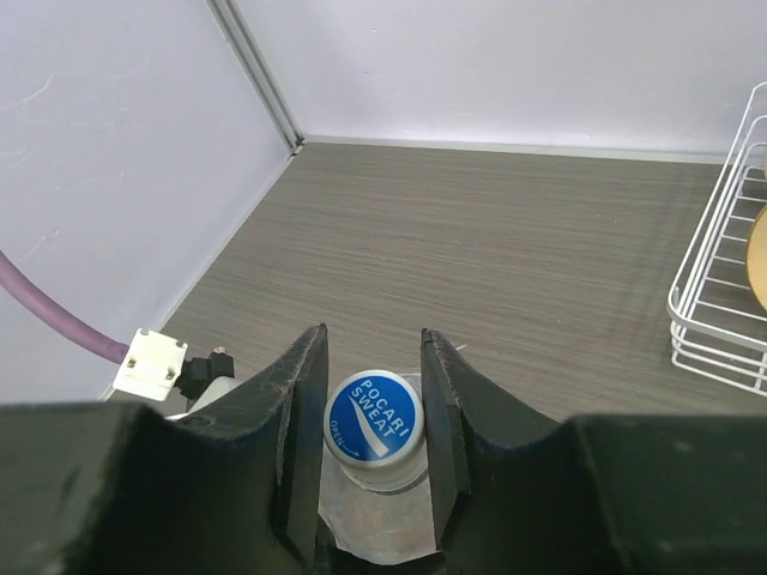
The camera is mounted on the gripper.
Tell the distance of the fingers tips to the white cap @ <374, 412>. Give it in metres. about 0.026 m
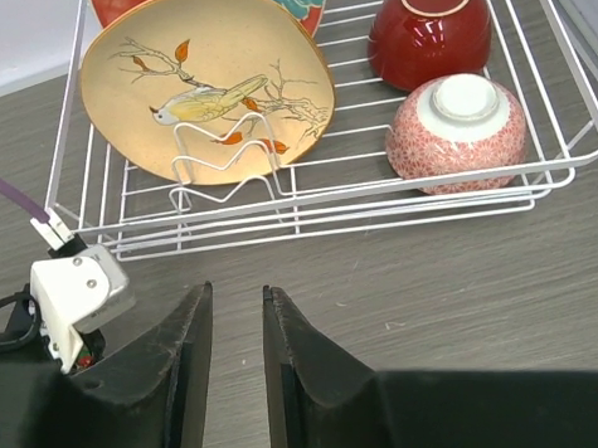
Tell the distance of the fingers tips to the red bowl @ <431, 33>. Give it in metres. about 0.377 m
